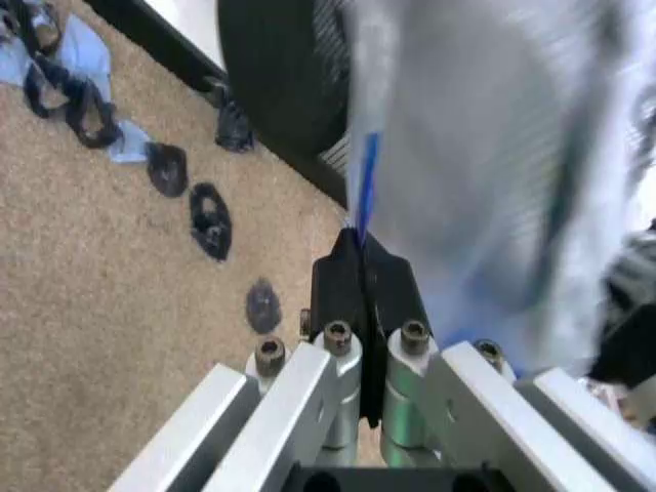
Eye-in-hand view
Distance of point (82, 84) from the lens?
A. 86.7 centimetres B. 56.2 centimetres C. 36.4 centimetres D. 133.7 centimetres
C
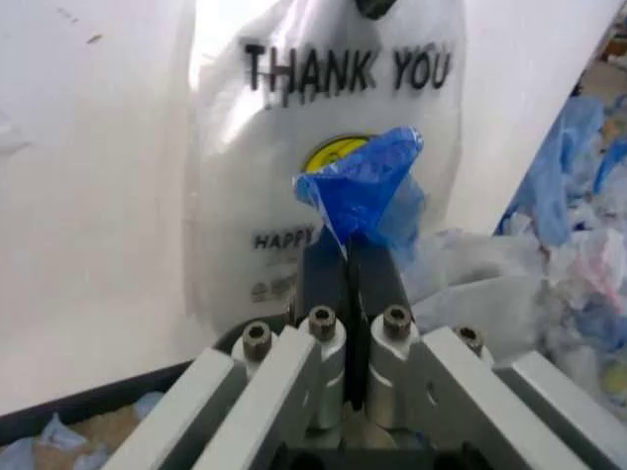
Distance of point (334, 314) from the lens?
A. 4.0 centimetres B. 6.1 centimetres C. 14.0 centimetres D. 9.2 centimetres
D
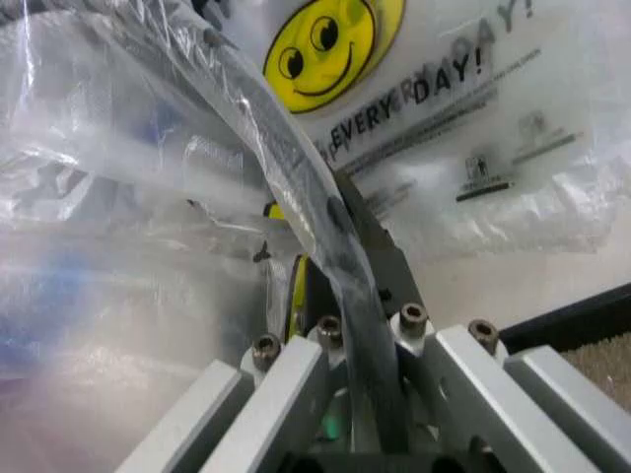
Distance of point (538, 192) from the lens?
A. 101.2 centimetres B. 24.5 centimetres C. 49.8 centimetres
B
